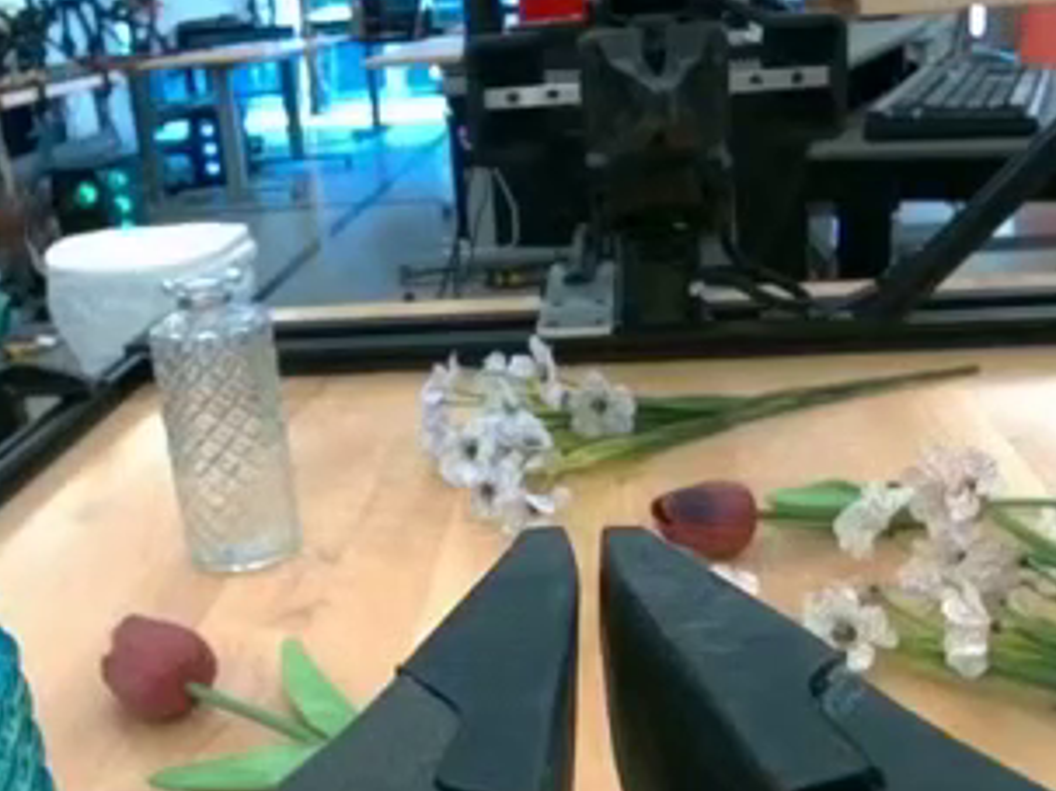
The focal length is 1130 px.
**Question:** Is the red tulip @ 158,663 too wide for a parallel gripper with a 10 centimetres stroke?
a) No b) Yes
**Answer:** a) No

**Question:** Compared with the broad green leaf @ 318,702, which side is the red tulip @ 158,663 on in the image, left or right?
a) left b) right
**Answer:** a) left

